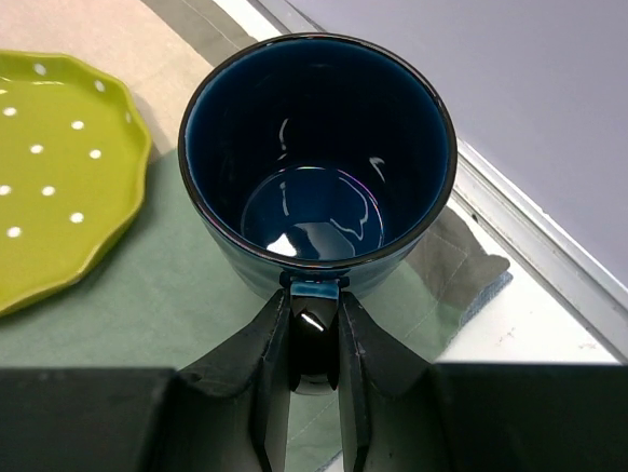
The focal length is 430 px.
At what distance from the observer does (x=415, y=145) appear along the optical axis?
0.153m

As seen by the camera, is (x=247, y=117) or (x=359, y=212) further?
(x=359, y=212)

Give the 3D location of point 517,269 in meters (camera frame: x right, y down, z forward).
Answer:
(0.132, 0.022, 0.274)

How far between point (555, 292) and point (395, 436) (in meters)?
0.268

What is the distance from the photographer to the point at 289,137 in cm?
18.0

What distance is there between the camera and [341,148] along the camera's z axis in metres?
0.183

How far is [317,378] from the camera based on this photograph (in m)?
0.125

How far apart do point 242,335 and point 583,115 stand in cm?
22.6

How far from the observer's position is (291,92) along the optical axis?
16.3 centimetres

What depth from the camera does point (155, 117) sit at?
0.297 m

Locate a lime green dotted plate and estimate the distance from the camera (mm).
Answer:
[37, 171], 265 mm

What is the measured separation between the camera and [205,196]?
13.6 centimetres

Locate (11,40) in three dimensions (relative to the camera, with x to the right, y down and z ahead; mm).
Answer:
(-229, -148, 319)

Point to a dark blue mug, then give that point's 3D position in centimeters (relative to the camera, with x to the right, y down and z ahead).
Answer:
(317, 154), at (0.2, -3.6, 18.9)

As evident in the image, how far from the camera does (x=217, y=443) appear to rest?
5.2cm

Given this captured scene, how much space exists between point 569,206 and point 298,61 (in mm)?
211

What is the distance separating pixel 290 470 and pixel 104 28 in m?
0.342

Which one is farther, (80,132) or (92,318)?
(80,132)

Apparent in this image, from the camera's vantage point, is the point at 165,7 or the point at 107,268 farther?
the point at 165,7
